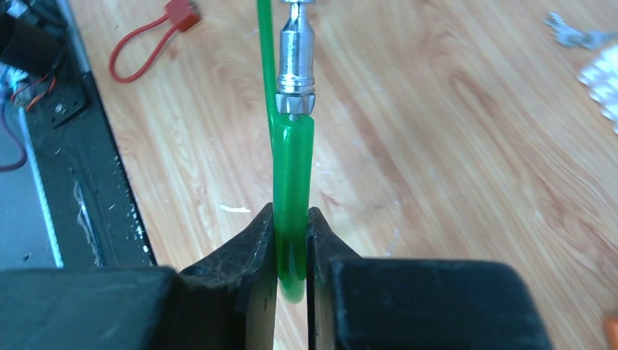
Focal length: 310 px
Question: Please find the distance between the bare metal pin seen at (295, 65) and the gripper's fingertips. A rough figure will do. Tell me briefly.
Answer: Measured from the fingertips, the bare metal pin seen at (295, 65) is 7 cm away.

